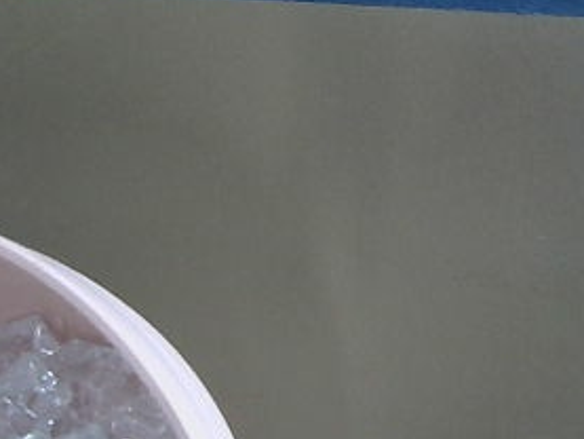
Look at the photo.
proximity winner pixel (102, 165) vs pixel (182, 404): pixel (182, 404)
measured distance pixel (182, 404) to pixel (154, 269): 10 centimeters
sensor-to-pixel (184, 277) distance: 32 centimeters
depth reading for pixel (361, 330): 30 centimeters
